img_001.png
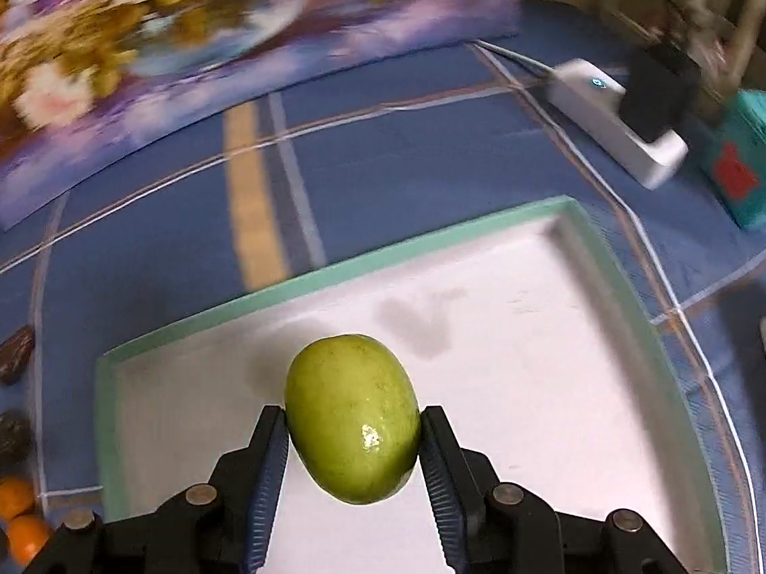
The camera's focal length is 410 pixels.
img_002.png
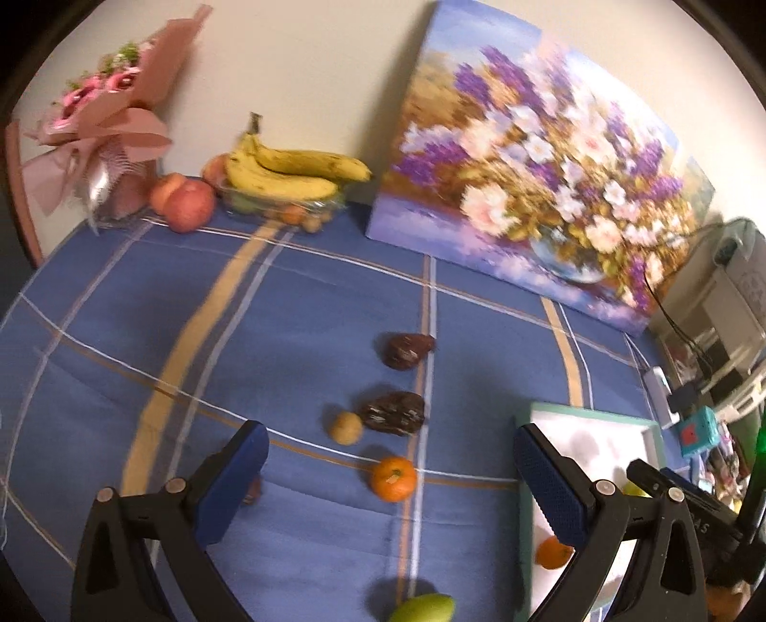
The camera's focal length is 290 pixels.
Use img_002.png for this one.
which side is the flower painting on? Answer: right
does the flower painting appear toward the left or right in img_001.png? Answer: left
